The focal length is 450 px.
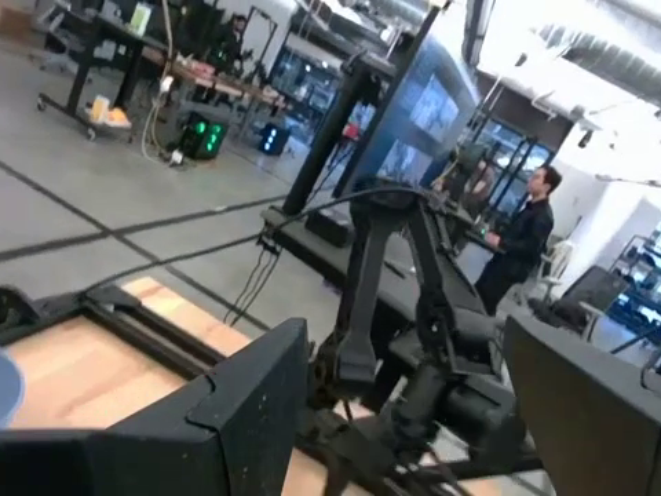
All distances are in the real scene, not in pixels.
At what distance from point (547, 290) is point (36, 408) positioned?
158.39 inches

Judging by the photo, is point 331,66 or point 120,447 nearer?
point 120,447

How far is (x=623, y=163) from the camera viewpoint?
167.90 inches

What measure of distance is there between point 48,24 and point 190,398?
255.51 inches

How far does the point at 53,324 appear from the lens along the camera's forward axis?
0.625 metres

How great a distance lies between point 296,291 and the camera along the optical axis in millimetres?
3194

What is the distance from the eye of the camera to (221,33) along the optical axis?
4.655 m

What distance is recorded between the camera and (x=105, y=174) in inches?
134.32

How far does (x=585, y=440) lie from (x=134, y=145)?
4.720 m

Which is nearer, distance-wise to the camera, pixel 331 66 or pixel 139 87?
pixel 139 87

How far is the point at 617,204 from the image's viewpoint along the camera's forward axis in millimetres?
4322

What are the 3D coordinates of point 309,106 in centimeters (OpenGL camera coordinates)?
(-23.5, 162.9, -519.5)

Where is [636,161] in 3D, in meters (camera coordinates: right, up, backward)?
(3.044, 0.857, -4.204)

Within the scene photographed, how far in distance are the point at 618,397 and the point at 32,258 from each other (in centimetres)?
254.4

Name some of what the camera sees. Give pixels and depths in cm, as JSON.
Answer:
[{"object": "person", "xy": [530, 228], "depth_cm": 312.3}]

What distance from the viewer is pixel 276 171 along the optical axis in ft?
18.347

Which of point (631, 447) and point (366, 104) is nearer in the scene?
point (631, 447)

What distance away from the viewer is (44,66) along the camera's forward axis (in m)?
5.172
